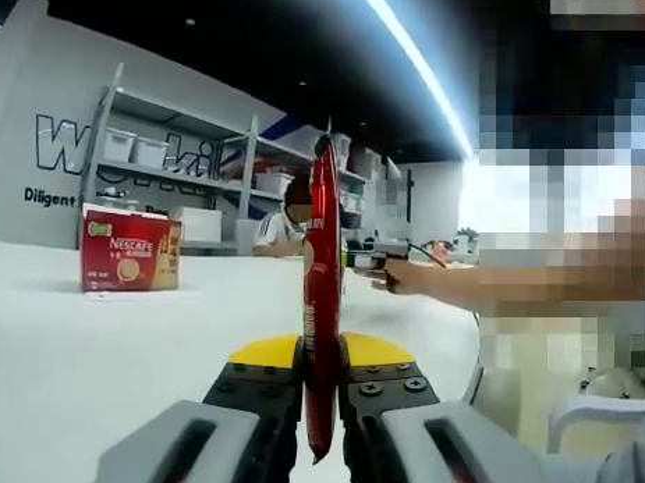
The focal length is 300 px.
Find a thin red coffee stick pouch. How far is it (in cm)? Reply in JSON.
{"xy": [319, 294], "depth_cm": 9.6}
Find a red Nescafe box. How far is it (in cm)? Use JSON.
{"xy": [127, 248], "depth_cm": 52.1}
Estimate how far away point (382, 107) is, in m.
4.03
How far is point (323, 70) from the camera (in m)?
3.15
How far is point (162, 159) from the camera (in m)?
2.14
